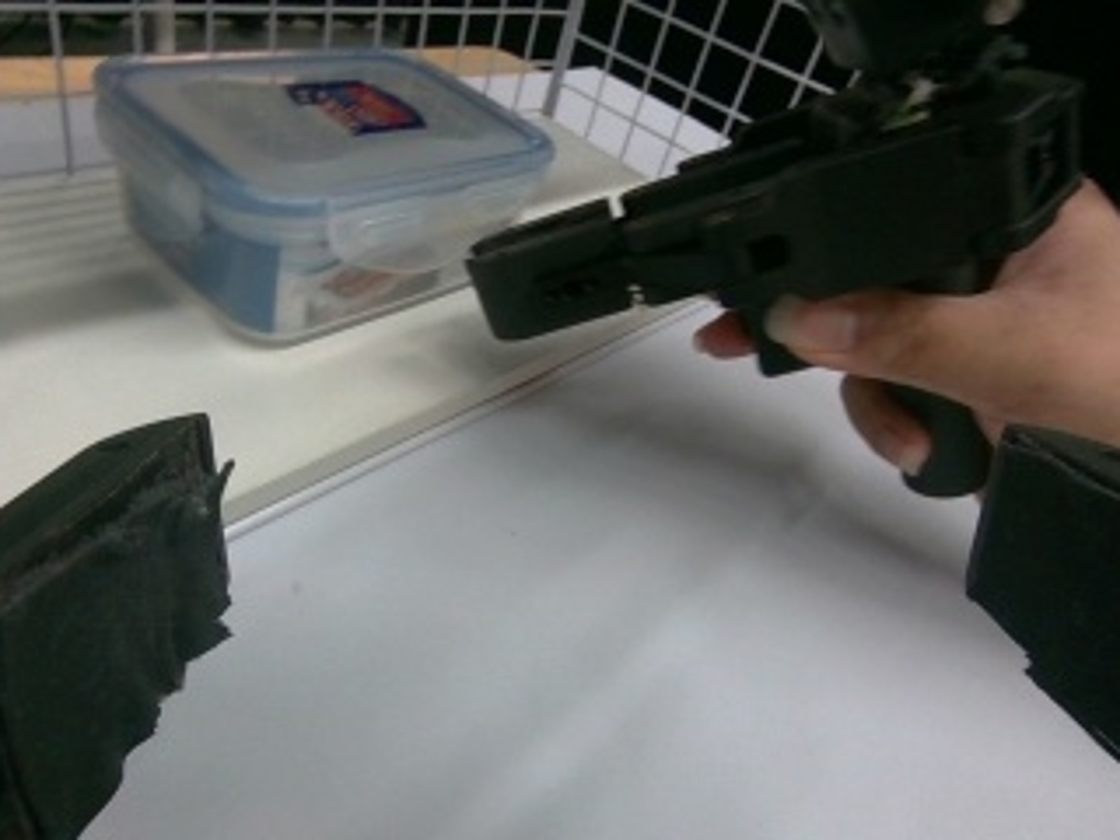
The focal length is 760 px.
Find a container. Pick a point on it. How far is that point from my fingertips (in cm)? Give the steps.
Where the fingertips would meet: pixel (592, 434), depth: about 11.2 cm
Container: pixel (313, 180), depth: about 19.8 cm
Forward = object depth - fingertip depth = 19.8 - 11.2 = 8.6 cm
Right of the fingertips: about -6.5 cm
Down from the fingertips: about -6.5 cm
Total distance = sqrt(forward^2 + right^2 + down^2) = sqrt(8.6^2 + (-6.5)^2 + (-6.5)^2) = 12.6 cm
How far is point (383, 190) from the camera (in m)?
0.208
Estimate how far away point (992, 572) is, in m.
0.086
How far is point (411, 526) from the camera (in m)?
0.206
